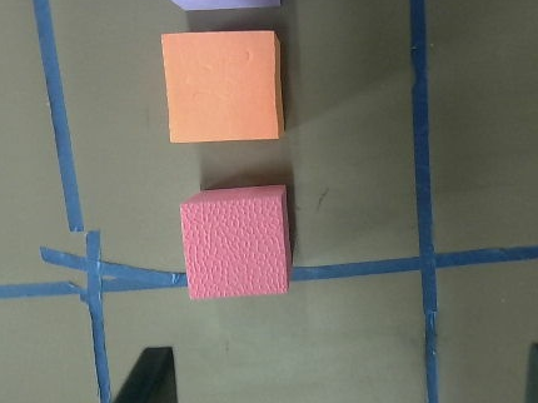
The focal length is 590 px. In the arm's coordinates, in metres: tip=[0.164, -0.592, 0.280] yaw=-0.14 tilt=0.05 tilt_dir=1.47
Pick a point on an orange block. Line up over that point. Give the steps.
Orange block: at (222, 75)
Going straight down, the gripper lands at: (335, 214)
Error right in the image ≈ -0.063 m
Error up in the image ≈ 0.089 m
Image right, in the arm's axes = (cos(yaw), sin(yaw)) = (cos(-0.14), sin(-0.14)) = (0.990, -0.140)
Image up, in the arm's axes = (-sin(yaw), cos(yaw)) = (0.140, 0.990)
Move = error right × image right + error up × image up = -0.063 × (0.990, -0.140) + 0.089 × (0.140, 0.990) = (-0.050, 0.097) m
Target = tip + move = (0.164, -0.592) + (-0.050, 0.097) = (0.114, -0.495) m
Length of the move = √((-0.050)² + 0.097²) = 0.109 m
Lined up before the move (within 0.02 m)? 0.109 ≥ 0.02, so no
